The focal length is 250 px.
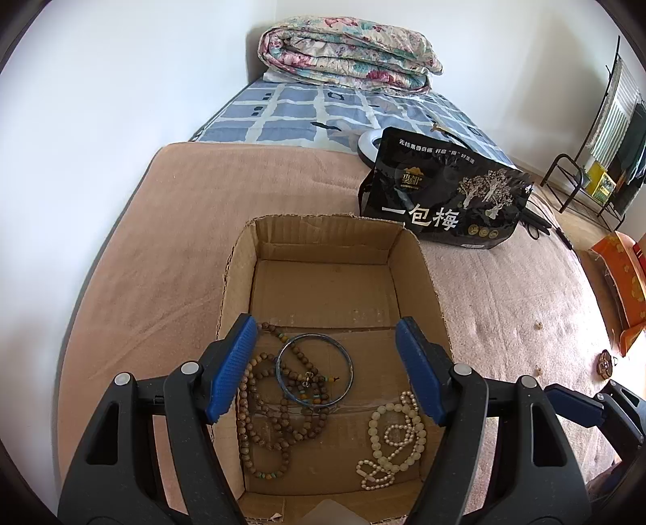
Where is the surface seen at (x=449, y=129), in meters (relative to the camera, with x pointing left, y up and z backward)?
(-0.436, 0.435, -0.710)

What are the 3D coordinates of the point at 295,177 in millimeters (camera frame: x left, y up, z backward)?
(44, 120, -378)

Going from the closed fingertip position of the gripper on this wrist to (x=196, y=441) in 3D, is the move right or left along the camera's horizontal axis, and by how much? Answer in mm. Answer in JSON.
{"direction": "left", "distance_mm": 33}

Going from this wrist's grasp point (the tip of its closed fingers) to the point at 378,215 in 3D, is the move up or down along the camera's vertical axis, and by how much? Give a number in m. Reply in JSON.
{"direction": "up", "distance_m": 0.082}

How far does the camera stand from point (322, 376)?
198 millimetres

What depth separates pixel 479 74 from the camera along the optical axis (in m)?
1.036

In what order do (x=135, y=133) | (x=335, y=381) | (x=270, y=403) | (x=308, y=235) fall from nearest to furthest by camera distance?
1. (x=270, y=403)
2. (x=335, y=381)
3. (x=308, y=235)
4. (x=135, y=133)

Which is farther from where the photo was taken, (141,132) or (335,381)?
(141,132)

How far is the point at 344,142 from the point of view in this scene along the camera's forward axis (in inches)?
19.29

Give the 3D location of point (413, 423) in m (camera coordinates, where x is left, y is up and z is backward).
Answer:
(-0.079, -0.149, -0.173)

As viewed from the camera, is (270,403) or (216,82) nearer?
(270,403)

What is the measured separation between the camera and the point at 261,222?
236 mm

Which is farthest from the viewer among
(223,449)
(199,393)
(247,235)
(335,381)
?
(247,235)

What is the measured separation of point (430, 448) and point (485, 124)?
6.277 ft

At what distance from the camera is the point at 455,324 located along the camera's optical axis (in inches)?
9.90

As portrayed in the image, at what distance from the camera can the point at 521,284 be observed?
0.985 feet

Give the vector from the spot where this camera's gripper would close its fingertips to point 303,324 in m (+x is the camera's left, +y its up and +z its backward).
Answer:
(0.019, -0.032, -0.100)

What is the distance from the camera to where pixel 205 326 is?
0.714 feet

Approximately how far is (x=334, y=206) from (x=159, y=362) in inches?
11.59

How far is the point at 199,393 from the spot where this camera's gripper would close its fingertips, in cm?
7.8

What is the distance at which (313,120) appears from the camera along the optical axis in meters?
0.559

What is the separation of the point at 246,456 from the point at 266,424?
3.5 centimetres

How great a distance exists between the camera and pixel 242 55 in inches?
25.83

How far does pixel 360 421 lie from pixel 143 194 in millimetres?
425

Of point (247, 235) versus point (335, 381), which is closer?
point (335, 381)

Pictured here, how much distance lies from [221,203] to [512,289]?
443mm

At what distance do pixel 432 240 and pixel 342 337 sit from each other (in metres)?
0.189
